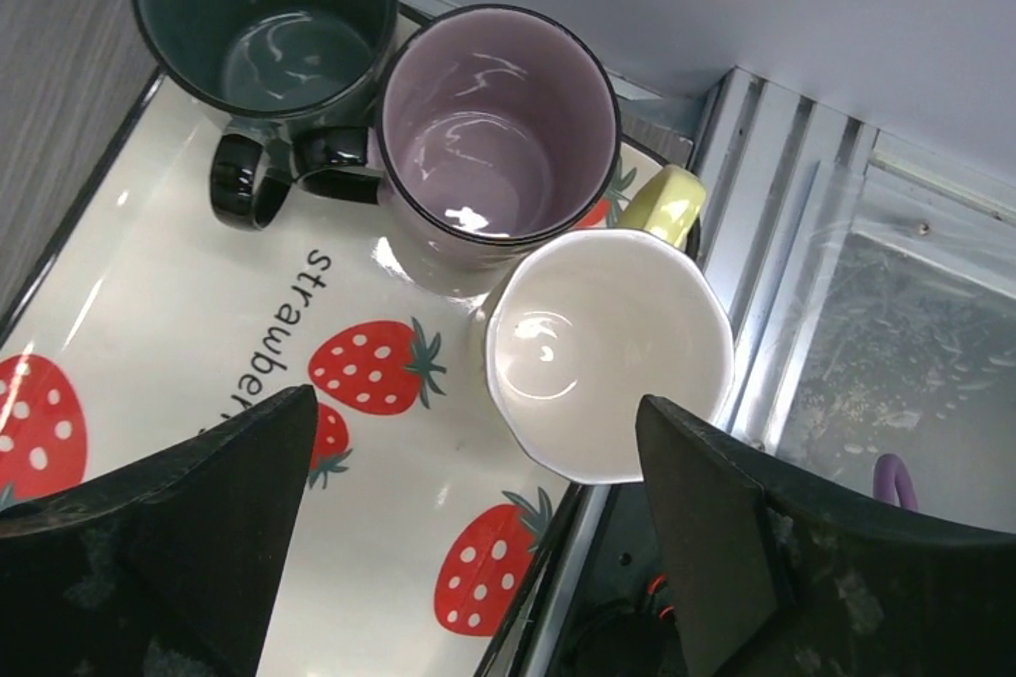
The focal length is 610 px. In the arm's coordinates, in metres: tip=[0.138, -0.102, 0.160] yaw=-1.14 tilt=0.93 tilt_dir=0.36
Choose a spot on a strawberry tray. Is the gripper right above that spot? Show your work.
Strawberry tray: at (178, 316)
Where the gripper would land: (450, 388)
Error right in the picture: about -0.129 m
Error up in the picture: about 0.034 m
Picture right, in the arm's axes = (cos(yaw), sin(yaw)) = (cos(-1.14), sin(-1.14)) = (0.418, -0.909)
Picture up, in the arm's axes = (-sin(yaw), cos(yaw)) = (0.909, 0.418)
Move = error right * picture right + error up * picture up = -0.129 * (0.418, -0.909) + 0.034 * (0.909, 0.418) = (-0.023, 0.131) m
New position = tip + move = (0.138, -0.102) + (-0.023, 0.131) = (0.115, 0.029) m
Length of the move = sqrt((-0.023)^2 + 0.131^2) = 0.133 m
Lined up (within 0.02 m)? 0.133 >= 0.02, so no
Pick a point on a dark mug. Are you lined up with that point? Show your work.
Dark mug: at (278, 59)
Where the gripper would land: (450, 388)
Error right in the picture: about -0.083 m
Error up in the picture: about 0.156 m
Picture right, in the arm's axes = (cos(yaw), sin(yaw)) = (cos(-1.14), sin(-1.14)) = (0.418, -0.909)
Picture up, in the arm's axes = (-sin(yaw), cos(yaw)) = (0.909, 0.418)
Move = error right * picture right + error up * picture up = -0.083 * (0.418, -0.909) + 0.156 * (0.909, 0.418) = (0.107, 0.141) m
New position = tip + move = (0.138, -0.102) + (0.107, 0.141) = (0.245, 0.039) m
Length of the move = sqrt(0.107^2 + 0.141^2) = 0.177 m
Lined up (within 0.02 m)? 0.177 >= 0.02, so no
